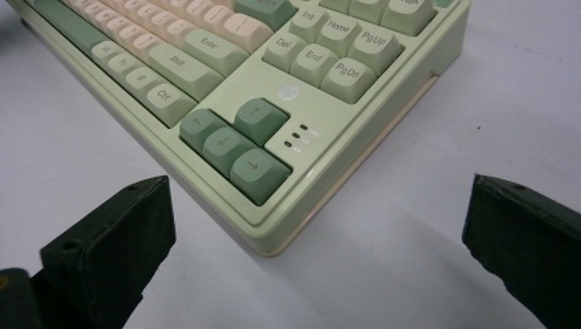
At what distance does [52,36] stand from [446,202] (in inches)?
10.79

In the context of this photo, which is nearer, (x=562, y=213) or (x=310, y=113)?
(x=562, y=213)

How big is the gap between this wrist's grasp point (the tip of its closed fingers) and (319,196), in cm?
1.4

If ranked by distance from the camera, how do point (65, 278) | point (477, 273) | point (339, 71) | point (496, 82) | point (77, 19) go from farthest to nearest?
point (77, 19)
point (496, 82)
point (339, 71)
point (477, 273)
point (65, 278)

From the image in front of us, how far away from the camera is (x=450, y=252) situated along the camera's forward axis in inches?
4.41

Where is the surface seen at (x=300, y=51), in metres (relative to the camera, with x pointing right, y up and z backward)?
(0.005, 0.053, -0.141)

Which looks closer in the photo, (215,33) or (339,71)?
(339,71)

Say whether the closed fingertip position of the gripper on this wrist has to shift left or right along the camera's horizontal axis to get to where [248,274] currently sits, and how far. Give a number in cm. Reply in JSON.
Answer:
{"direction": "left", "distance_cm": 2.6}

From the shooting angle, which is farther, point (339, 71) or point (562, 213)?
point (339, 71)

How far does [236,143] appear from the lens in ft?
0.394

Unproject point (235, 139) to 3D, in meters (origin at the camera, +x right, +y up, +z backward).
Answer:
(-0.022, 0.010, -0.122)

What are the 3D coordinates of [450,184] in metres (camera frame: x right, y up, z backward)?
(0.068, -0.009, -0.126)

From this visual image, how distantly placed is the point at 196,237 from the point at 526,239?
0.117 metres

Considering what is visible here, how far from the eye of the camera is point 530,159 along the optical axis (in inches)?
4.94

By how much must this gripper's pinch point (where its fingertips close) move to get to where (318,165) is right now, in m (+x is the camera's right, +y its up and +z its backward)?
(0.002, 0.006, -0.004)

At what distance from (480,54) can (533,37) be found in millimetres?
30

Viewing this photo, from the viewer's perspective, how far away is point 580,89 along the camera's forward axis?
13.9 cm

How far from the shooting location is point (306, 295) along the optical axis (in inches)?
4.45

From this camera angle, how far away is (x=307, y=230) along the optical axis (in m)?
0.127

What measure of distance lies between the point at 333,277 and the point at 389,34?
0.343 feet

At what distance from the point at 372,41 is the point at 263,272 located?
10.8 cm

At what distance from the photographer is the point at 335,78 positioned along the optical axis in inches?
4.98

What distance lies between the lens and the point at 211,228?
13.5 centimetres

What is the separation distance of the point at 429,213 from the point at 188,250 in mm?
104

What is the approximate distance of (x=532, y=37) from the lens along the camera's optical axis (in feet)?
0.529

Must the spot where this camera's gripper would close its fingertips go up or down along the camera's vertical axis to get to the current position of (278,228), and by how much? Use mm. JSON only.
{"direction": "down", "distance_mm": 17}

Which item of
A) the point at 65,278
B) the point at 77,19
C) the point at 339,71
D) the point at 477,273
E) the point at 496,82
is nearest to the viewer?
the point at 65,278
